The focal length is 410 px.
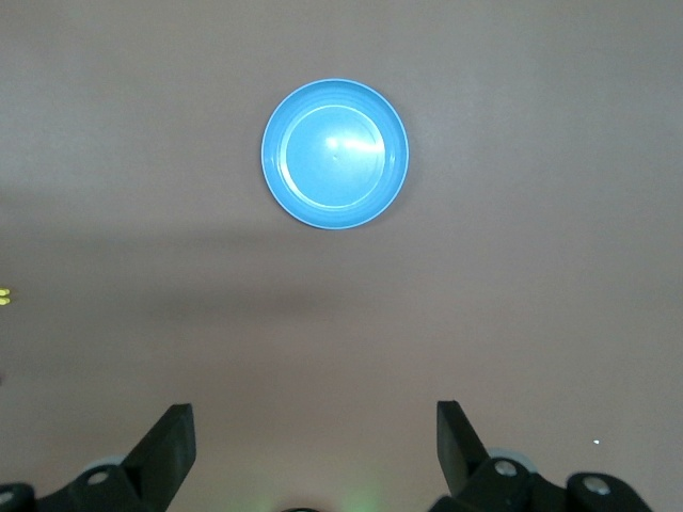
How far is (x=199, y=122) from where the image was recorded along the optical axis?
1.864 ft

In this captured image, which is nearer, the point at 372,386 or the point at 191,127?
the point at 191,127

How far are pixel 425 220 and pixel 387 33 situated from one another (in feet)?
0.836

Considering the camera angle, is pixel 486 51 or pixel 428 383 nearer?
pixel 486 51

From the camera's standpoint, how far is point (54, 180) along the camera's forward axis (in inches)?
23.01

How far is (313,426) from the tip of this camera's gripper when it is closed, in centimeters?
53.7

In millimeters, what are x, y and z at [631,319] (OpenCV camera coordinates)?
(432, 93, 615)

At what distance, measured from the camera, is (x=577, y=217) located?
58.6 centimetres

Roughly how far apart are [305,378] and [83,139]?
1.547ft

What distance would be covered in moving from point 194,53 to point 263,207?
223 millimetres

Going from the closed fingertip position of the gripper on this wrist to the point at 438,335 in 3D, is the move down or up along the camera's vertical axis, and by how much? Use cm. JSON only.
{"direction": "down", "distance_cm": 5.8}

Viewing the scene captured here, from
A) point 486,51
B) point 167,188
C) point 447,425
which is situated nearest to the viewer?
point 447,425

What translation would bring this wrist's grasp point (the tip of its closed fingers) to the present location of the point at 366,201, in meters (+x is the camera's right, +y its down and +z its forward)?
(0.043, -0.139, 0.415)

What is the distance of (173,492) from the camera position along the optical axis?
0.433 feet

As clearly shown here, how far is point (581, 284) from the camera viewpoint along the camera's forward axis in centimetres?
60.5

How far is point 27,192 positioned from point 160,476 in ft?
2.086

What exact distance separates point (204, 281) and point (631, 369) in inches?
26.17

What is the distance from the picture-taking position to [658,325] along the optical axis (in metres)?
0.616

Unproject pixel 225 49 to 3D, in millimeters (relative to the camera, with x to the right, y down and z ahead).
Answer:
(-158, -279, 549)

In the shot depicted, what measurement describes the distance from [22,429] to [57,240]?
0.325 metres

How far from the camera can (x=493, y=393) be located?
64.2 cm

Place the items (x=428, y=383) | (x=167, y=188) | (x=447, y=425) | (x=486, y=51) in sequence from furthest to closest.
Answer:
(x=428, y=383)
(x=167, y=188)
(x=486, y=51)
(x=447, y=425)

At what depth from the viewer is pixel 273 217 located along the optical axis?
1.947 feet

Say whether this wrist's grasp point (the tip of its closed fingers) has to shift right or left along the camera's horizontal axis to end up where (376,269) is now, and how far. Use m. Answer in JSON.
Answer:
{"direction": "right", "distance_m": 0.058}

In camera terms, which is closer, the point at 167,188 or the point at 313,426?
the point at 167,188

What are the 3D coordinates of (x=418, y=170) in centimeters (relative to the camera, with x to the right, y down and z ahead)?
(10.5, -12.2, 57.7)

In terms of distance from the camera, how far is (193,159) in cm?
57.8
